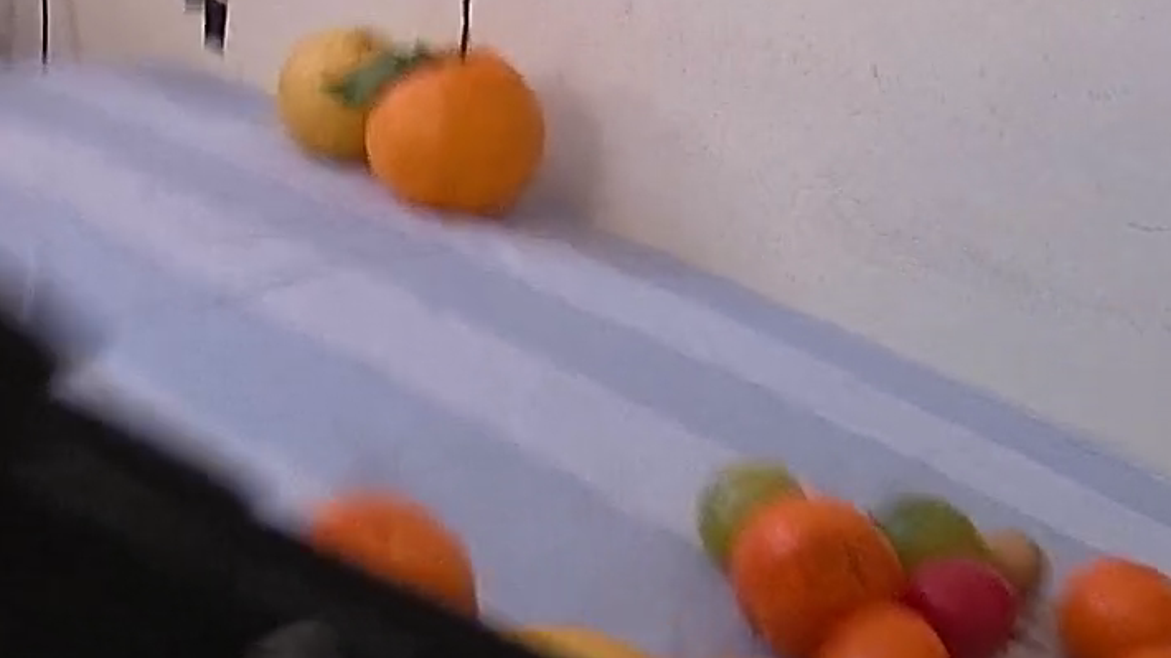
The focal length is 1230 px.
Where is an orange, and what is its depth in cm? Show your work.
Location: (812, 556)
Edges: (746, 614), (872, 521)
Size in pixels = sqrt((872 - 746)^2 + (614 - 521)^2) = 157 px
Physical size: about 3.5 cm
Distance = focal length * physical size / size in pixels = 1230 * 3.5 / 157 = 27.4 cm
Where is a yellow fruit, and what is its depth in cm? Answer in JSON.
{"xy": [317, 109], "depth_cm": 57.3}
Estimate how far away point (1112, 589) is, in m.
0.289
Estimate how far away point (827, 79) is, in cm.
51.3
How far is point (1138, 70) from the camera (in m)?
0.429
